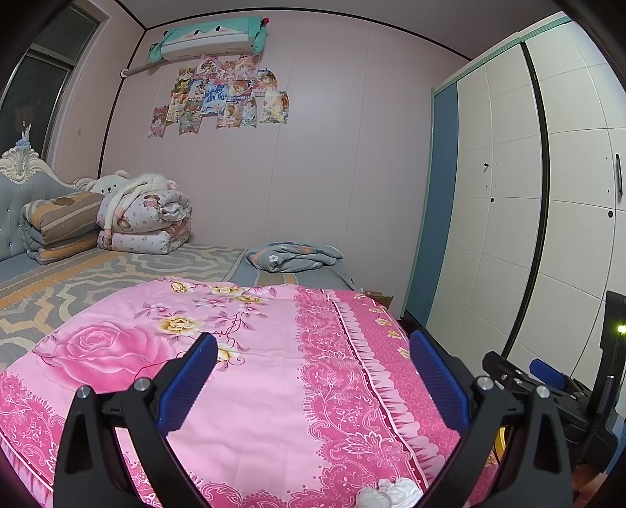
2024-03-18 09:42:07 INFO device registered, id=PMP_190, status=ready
> Which object, pixel (411, 238) or pixel (487, 119), has more distance to the camera?
pixel (411, 238)
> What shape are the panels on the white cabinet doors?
The panels on the white cabinet doors are rectangular.
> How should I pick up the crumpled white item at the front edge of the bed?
Pinch it gently and lift slowly.
> The pink floral bedspread @ (254, 351) further away than the spot @ (294, 256)? Return a boolean.
False
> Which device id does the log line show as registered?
The registered device id is PMP_190.
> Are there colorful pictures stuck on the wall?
Yes, a cluster of colorful pictures is stuck on the wall.
> What is the depth value of pixel (146, 219)? I need it in m. Digits only.
1.132
> At what distance from the camera does pixel (285, 381) appear? I need it in m. Digits only.
0.397
